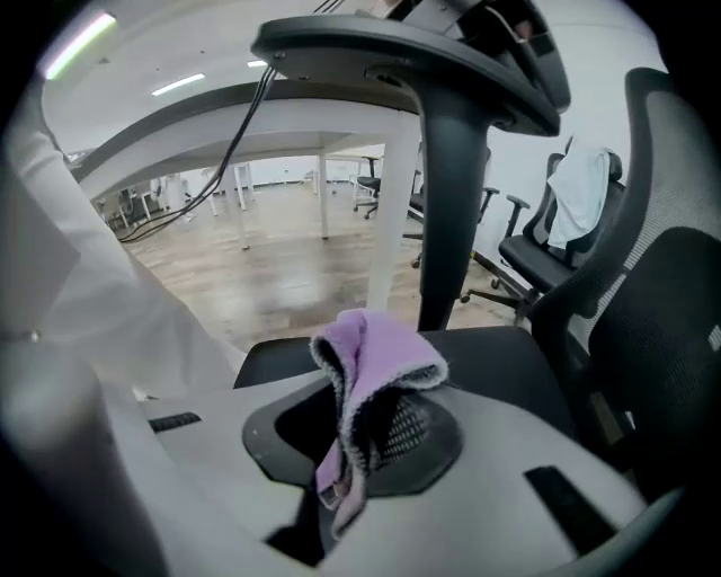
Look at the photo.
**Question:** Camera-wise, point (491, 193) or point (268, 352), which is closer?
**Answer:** point (268, 352)

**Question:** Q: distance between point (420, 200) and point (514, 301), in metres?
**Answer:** 0.851 m

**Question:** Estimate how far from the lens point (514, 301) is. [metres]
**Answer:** 0.757 m

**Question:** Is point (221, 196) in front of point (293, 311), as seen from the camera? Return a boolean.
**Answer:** false

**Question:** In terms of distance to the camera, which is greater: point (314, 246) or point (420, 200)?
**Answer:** point (314, 246)

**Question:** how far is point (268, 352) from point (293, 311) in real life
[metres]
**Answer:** 0.695 m

